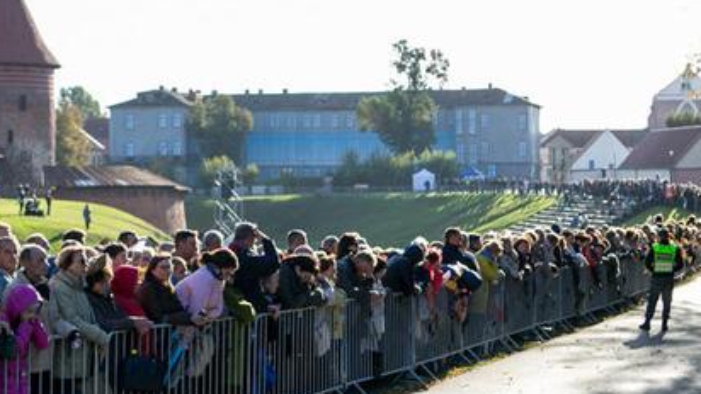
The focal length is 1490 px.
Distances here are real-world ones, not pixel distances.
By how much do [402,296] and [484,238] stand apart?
27.3 feet

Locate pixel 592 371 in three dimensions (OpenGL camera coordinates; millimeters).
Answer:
(3291, -2367, -20477)

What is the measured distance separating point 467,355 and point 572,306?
7.29 m

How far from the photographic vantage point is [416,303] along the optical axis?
2005 centimetres

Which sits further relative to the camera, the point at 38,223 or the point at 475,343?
the point at 38,223

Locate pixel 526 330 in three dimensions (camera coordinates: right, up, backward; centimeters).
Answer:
(308, -233, -2632)

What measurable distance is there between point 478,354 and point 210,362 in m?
9.13

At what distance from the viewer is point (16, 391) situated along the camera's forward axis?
12444mm

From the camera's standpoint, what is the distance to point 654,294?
26.2 m

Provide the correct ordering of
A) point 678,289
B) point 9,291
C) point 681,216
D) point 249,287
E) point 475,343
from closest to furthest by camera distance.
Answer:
point 9,291 → point 249,287 → point 475,343 → point 678,289 → point 681,216

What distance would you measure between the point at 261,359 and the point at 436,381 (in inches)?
191

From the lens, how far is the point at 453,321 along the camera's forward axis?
21.9 metres

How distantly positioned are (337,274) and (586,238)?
44.9 ft

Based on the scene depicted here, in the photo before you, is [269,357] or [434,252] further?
[434,252]

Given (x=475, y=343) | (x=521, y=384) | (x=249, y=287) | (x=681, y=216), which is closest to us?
(x=249, y=287)

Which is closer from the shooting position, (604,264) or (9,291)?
(9,291)

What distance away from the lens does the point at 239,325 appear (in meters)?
15.3

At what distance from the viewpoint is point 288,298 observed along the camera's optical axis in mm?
16376

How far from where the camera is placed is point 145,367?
44.8 ft

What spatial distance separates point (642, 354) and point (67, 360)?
11949 mm

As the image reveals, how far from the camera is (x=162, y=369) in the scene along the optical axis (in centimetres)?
1387

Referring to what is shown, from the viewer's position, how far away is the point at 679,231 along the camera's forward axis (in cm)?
4065

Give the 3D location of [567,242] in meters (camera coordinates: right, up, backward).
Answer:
(4.38, -0.91, -30.35)
